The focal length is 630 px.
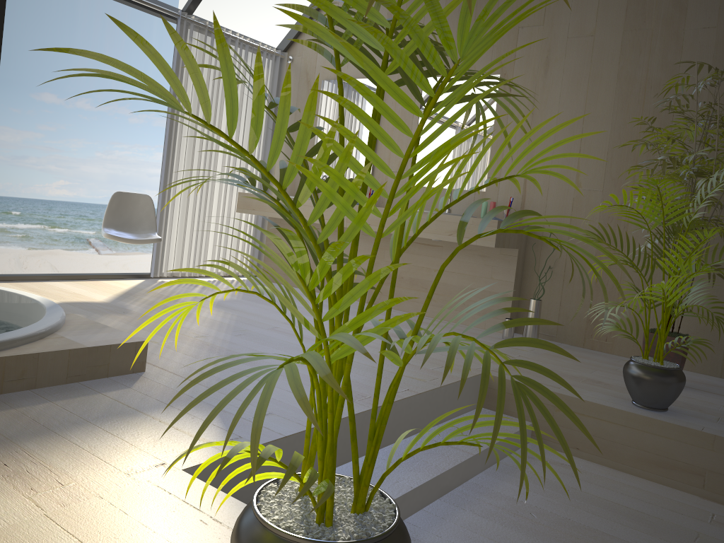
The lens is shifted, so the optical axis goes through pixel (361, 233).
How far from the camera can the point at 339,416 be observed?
37.7 inches

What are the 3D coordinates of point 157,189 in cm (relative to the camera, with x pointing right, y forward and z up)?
(-495, 1514, 107)

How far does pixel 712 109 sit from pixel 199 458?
3166mm

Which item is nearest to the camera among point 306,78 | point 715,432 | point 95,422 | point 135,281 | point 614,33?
point 95,422

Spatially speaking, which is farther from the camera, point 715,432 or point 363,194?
point 715,432

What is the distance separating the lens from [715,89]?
3.76 m

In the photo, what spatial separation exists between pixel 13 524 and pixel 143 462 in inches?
15.3

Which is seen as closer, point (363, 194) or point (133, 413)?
point (363, 194)

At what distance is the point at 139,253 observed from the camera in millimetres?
15055

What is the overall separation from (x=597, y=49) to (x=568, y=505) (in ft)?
9.92

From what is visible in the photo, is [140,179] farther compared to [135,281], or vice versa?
[140,179]

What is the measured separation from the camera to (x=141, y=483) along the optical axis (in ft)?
5.03

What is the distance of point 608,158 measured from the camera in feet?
13.5

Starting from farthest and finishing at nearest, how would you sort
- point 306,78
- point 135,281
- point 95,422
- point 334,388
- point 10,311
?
1. point 306,78
2. point 135,281
3. point 10,311
4. point 95,422
5. point 334,388

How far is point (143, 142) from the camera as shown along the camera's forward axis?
14.9 m

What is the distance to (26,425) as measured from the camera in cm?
180

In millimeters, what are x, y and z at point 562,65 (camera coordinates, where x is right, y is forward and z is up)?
(1384, 4321, 1164)

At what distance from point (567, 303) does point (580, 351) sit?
359mm

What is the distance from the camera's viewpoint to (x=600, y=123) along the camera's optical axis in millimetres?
4152

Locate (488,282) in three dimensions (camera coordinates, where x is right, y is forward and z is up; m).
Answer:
(0.89, 4.43, -0.34)

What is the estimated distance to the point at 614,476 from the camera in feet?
8.72

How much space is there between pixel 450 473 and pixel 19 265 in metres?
13.7

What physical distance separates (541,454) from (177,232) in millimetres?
4668
